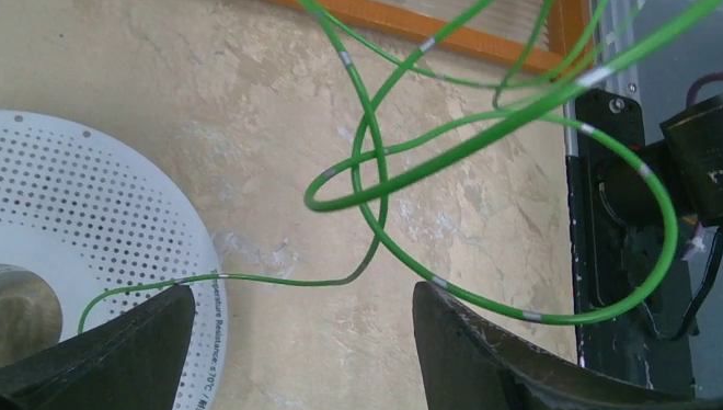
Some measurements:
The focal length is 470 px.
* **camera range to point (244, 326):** 29cm.
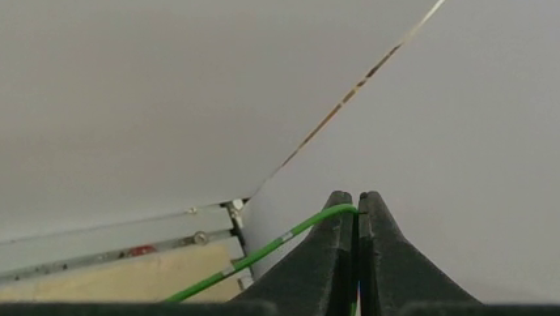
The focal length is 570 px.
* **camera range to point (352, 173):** 45cm.
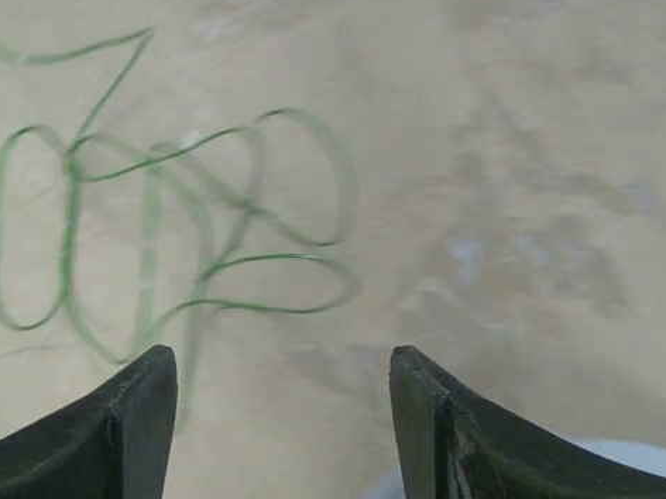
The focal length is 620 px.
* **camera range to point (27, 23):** 27cm.
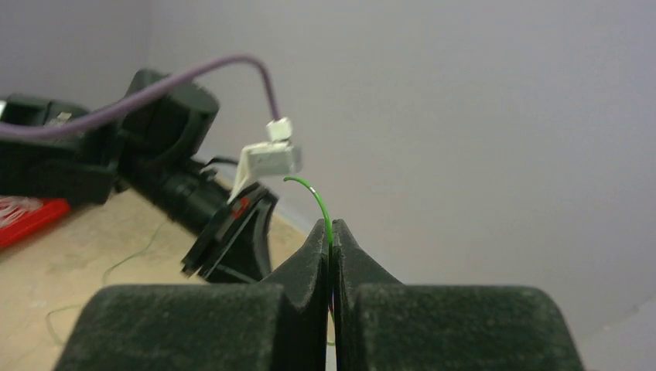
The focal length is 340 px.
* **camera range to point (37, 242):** 60cm.
